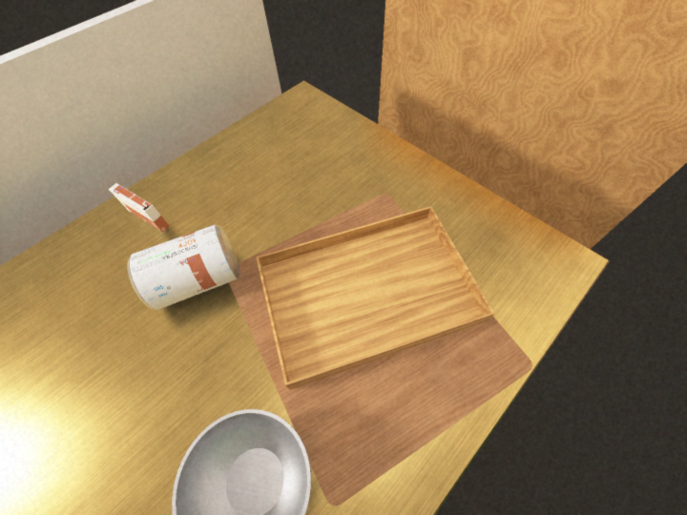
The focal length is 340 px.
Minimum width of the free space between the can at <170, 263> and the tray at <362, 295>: 25 millimeters
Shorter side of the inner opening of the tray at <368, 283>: 163 millimeters
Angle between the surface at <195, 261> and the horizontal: 33 deg
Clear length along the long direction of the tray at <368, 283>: 243 millimeters
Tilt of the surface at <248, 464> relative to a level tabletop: 0 deg
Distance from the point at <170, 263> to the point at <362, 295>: 230 millimeters
